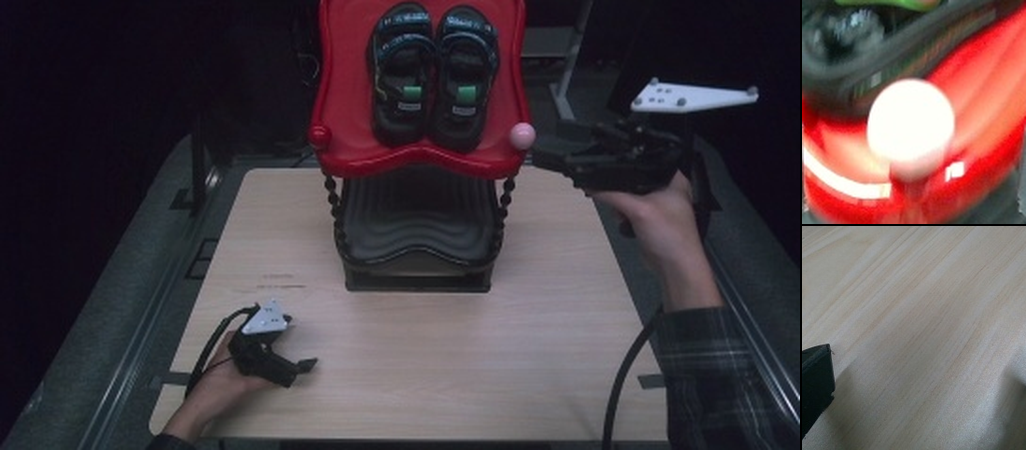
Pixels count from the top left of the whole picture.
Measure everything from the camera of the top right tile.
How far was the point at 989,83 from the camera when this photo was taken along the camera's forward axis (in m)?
0.178

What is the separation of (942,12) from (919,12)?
12 millimetres

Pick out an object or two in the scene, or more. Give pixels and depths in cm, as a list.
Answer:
- pink knob (910, 123): 12.1 cm

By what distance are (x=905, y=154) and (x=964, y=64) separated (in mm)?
85

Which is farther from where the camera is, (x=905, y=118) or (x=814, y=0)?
(x=814, y=0)

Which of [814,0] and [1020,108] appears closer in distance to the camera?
[1020,108]

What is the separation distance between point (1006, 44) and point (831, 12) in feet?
0.297

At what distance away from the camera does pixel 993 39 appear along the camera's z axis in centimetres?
19.7

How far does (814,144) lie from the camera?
173 millimetres

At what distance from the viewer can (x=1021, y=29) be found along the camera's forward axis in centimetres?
19.4

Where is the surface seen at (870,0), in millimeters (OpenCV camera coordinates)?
(-22, -56, 183)

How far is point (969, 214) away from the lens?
13.96 inches

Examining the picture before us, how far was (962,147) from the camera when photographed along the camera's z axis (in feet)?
0.500

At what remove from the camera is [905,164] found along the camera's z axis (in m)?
0.124

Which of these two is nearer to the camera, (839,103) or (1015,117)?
(1015,117)

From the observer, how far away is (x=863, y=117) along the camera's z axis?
0.182 m

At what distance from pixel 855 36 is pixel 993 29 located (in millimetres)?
73

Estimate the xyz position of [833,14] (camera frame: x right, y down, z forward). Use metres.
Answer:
(-0.042, -0.050, 0.186)
